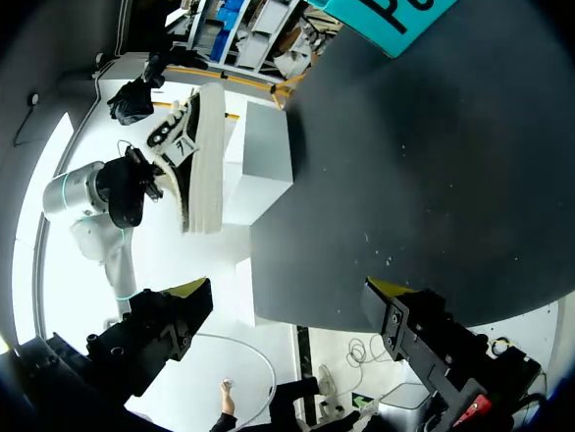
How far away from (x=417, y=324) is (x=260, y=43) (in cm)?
240.0

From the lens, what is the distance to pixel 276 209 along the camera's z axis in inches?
24.98

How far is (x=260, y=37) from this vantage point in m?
1.548

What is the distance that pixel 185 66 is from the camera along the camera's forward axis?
1518 mm

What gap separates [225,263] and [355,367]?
1270 mm

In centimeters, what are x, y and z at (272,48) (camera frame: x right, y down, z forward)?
(-19.3, -203.8, 192.0)

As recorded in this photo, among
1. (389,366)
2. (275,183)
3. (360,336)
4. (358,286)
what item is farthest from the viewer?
(360,336)

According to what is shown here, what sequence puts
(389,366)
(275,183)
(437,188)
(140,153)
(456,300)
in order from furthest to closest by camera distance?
1. (389,366)
2. (275,183)
3. (140,153)
4. (437,188)
5. (456,300)

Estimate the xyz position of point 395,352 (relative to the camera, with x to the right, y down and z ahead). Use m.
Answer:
(0.045, 0.058, 0.064)

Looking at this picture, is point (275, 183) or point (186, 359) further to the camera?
point (186, 359)

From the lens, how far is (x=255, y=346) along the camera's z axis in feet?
4.810

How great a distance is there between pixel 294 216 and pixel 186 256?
1.261 metres

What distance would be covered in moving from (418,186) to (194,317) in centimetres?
27.1

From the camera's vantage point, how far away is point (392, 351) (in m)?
0.068

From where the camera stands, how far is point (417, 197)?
0.228 meters

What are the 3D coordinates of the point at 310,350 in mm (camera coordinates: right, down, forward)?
(207, 1227, 1601)

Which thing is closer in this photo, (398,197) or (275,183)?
(398,197)

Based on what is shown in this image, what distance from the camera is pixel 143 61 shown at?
148.2 centimetres

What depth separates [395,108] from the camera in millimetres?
257

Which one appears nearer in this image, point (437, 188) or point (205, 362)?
point (437, 188)

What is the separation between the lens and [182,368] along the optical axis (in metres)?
1.143

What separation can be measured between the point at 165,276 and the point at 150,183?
4.493 feet

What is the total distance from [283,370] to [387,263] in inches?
70.31
